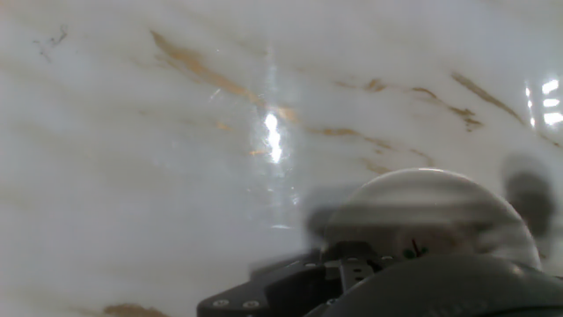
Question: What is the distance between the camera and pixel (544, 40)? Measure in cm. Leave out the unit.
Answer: 22.7

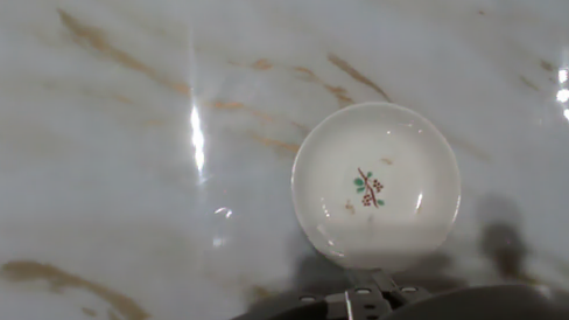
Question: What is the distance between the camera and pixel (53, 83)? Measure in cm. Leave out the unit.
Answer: 32.7

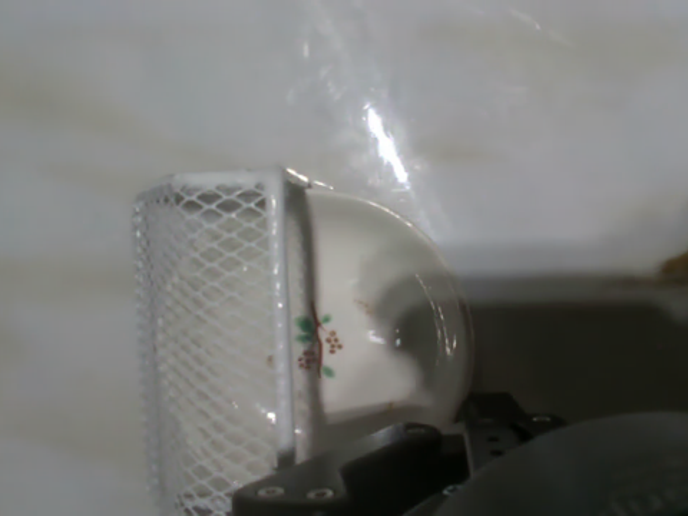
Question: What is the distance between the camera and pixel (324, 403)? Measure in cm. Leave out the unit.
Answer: 22.9

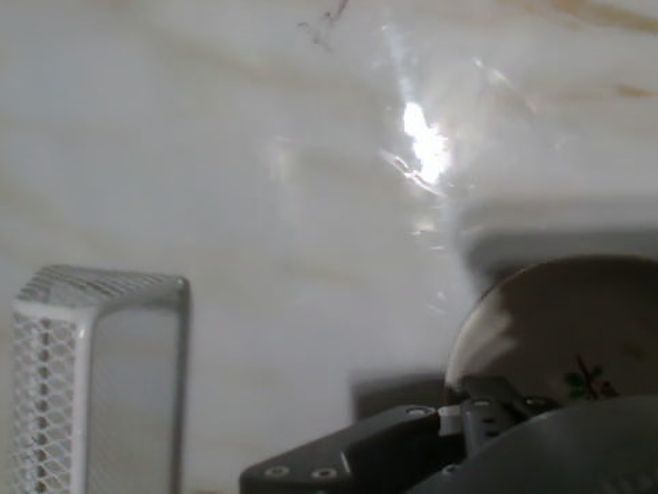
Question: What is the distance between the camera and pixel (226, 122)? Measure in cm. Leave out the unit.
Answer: 23.4

